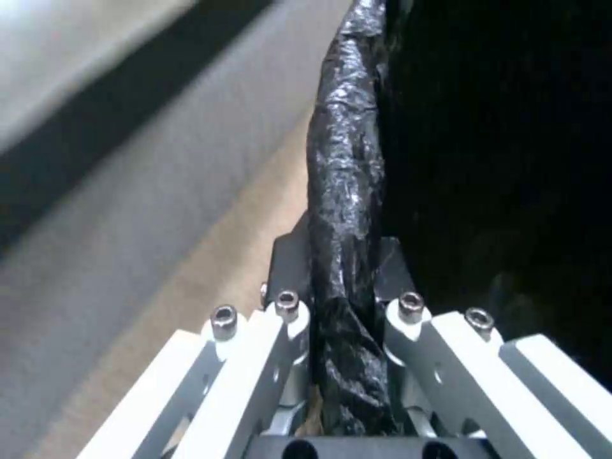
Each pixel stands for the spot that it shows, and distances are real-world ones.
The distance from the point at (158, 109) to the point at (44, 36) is 13.2cm.
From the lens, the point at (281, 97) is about 51.4cm away.
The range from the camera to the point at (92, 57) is 21.2cm.
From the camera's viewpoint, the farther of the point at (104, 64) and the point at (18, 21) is the point at (104, 64).
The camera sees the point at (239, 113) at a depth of 43.4cm.
